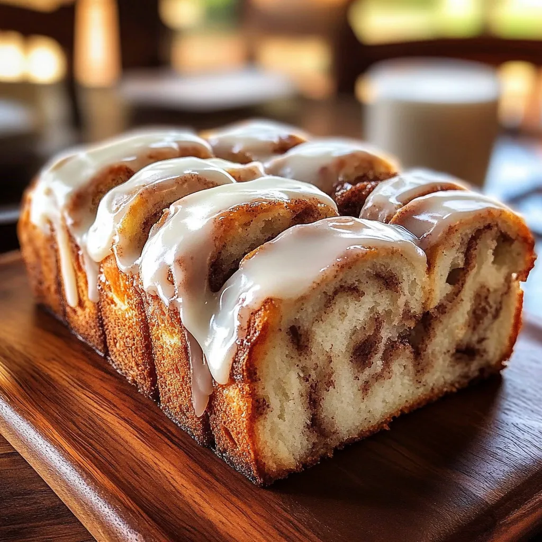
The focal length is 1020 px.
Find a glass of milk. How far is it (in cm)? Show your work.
Pixel: (434, 113)
Opposite edges: (363, 85), (495, 137)
Size in the image = √((495 − 363)² + (137 − 85)²) = 142 px
Actual size ≈ 8.7 cm
Depth = focal length × actual size / size in the image = 1020 × 8.7 / 142 = 62.5 cm
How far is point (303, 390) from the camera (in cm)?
34.5
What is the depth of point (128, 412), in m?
0.37
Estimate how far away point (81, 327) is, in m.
0.42
